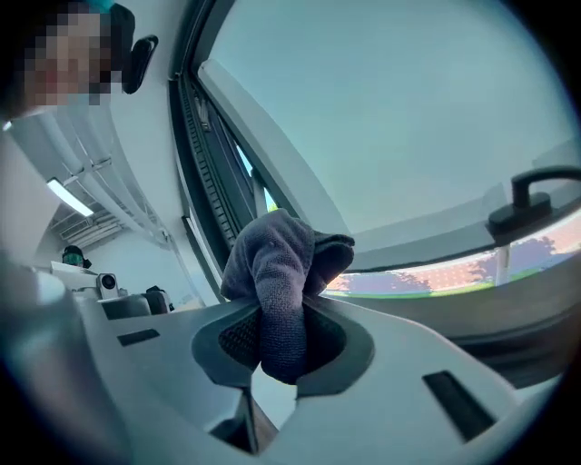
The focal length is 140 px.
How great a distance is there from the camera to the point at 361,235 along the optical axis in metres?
0.26

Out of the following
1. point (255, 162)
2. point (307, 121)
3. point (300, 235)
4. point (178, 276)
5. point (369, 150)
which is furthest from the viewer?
point (178, 276)

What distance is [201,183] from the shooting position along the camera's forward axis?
9.88 inches

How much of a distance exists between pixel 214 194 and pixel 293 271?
22.8 cm

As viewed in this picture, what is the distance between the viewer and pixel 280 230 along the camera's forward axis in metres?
0.10

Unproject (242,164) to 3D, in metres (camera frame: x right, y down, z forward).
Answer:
(-0.122, -0.169, 0.330)

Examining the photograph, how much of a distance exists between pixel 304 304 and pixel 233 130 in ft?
1.27

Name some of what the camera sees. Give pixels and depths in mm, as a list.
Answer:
- cloth (275, 258): 92 mm

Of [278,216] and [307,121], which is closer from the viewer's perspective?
[278,216]

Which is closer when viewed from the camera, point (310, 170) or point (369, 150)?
point (369, 150)

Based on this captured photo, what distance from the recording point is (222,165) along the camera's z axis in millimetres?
273

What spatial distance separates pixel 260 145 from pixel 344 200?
24.5 cm

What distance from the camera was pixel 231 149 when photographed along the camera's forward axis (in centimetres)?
32.5

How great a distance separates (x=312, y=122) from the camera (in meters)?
0.22

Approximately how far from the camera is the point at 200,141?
239 mm

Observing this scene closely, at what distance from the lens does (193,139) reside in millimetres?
237

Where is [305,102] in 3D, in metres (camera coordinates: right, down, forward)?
(0.031, -0.244, 0.206)
